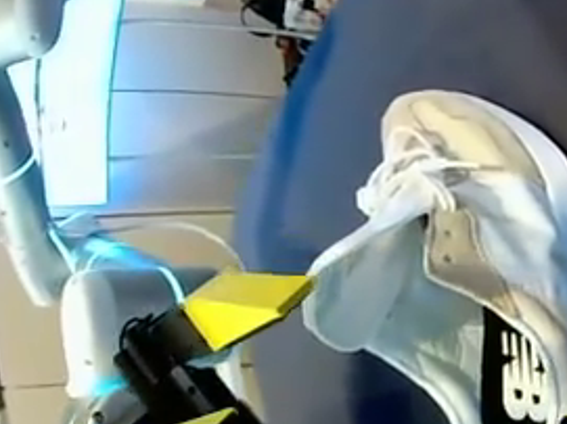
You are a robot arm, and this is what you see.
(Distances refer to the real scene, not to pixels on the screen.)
How far is it from point [329, 230] over to point [206, 182]? Roughly is fine.

I'd say 6 feet.

What's the distance to point [329, 230] from the camera position? Roughly is fine.

2 feet or so.

Tell me the distance from the viewpoint to point [59, 157]. Roughly is fine.

The depth is 6 feet.

Tell me the distance between the camera and point [42, 364]. Roughly is fine.

Somewhere near 6 feet.

